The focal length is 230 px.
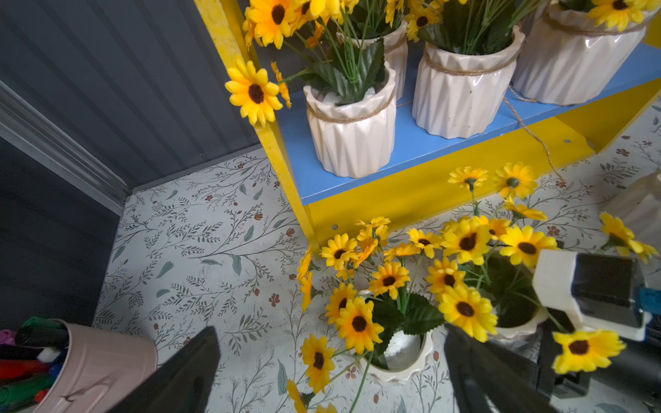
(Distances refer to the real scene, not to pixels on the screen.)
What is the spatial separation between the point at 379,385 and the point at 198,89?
0.544m

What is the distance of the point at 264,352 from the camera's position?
0.300 m

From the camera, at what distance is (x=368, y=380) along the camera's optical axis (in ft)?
0.881

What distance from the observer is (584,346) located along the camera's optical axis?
0.485ft

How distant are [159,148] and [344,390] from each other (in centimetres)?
55.9

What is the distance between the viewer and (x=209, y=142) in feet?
1.749

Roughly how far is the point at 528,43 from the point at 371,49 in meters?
0.210

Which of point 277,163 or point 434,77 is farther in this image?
point 434,77

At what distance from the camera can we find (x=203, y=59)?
41.8 cm

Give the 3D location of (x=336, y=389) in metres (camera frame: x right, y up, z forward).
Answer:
(0.006, -0.199, 0.269)

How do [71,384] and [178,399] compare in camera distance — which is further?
[71,384]

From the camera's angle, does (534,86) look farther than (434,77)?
Yes

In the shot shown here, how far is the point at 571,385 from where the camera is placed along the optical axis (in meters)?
0.200

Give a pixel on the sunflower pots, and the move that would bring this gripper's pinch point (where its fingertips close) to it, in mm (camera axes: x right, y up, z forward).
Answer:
(400, 361), offset (67, -89, 127)

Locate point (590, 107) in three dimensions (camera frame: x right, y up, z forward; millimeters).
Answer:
(424, 151, 377)

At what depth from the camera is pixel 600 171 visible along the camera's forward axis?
0.370m

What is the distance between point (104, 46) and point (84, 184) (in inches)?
10.09

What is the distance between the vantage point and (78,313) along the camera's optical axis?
38.1 cm
